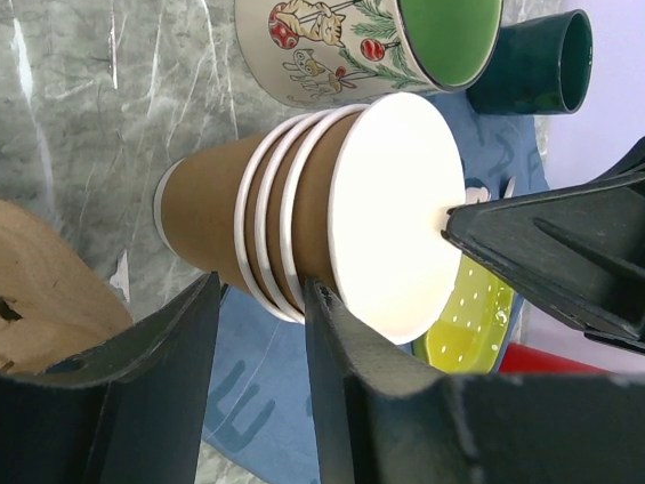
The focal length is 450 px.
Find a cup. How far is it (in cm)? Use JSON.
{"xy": [537, 73], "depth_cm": 38.5}
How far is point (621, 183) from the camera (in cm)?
17.6
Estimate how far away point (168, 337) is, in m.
0.092
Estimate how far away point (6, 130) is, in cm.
19.0
